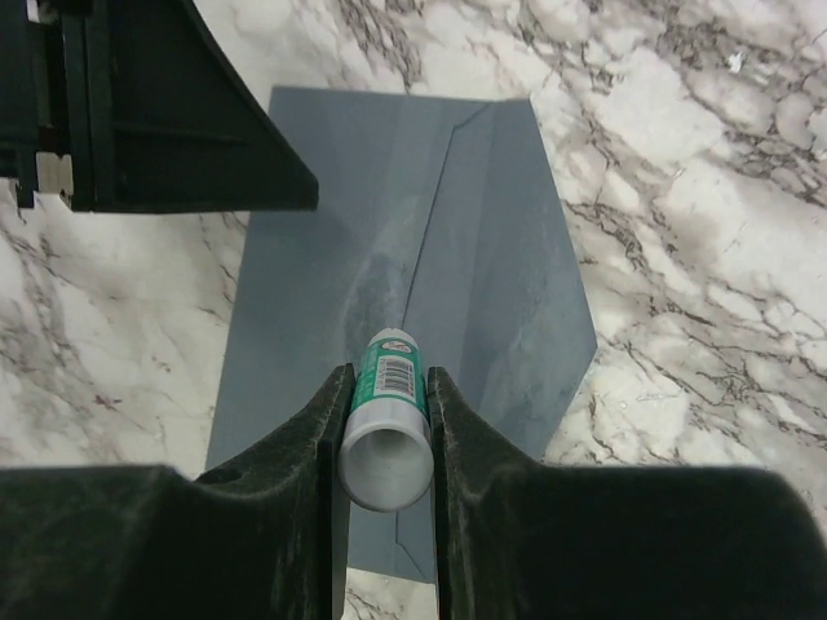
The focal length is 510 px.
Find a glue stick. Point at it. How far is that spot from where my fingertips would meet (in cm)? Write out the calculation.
Where the fingertips would meet: pixel (397, 380), depth ≈ 14.9 cm
Glue stick: pixel (385, 439), depth ≈ 10.6 cm
Ahead = object depth − fingertip depth = 10.6 − 14.9 = -4.3 cm
Right of the fingertips ≈ -0.1 cm
Down from the fingertips ≈ 0.7 cm
Total distance = √(ahead² + right² + down²) = √((-4.3)² + (-0.1)² + 0.7²) = 4.4 cm
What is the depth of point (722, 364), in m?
0.213
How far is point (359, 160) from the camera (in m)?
0.243
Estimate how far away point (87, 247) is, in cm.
25.9
